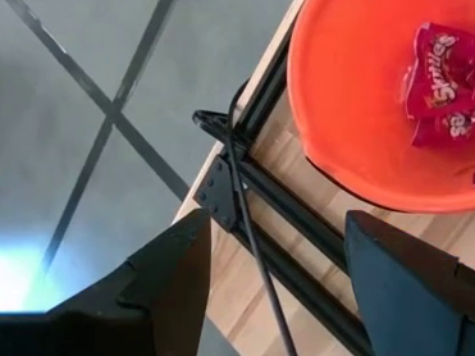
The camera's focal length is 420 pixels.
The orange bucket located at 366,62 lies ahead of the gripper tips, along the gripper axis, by 0.225 metres.
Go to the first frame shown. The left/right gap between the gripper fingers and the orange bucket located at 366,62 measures 0.084 metres right.
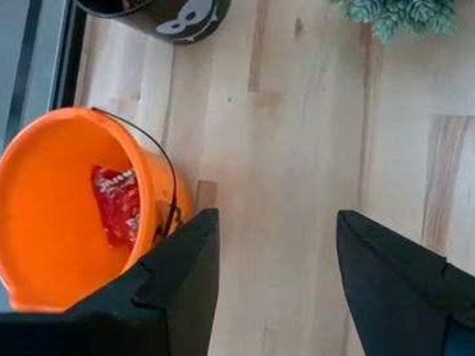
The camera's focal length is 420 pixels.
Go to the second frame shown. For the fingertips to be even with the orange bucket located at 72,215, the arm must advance 0.271 metres.
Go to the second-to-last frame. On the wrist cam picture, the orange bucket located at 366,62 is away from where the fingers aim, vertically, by 0.014 metres up.
